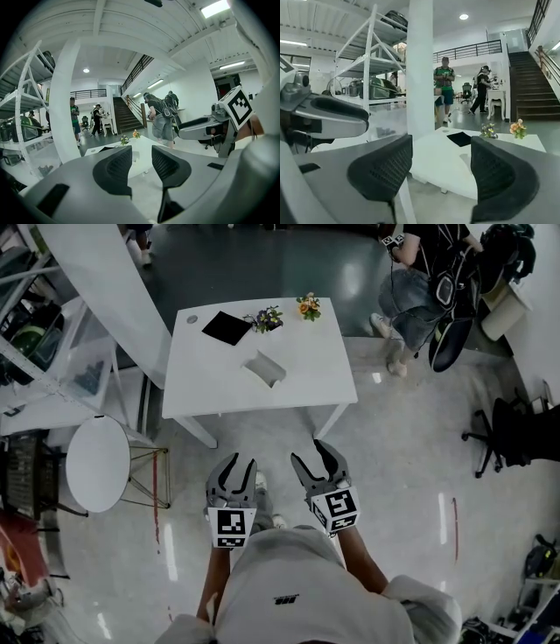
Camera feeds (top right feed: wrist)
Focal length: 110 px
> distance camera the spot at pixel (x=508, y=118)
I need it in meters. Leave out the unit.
2.17
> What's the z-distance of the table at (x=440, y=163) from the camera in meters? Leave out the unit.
0.56
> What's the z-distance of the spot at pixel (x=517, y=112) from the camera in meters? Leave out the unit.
2.17
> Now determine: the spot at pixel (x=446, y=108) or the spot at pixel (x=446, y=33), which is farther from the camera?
spot at pixel (x=446, y=33)
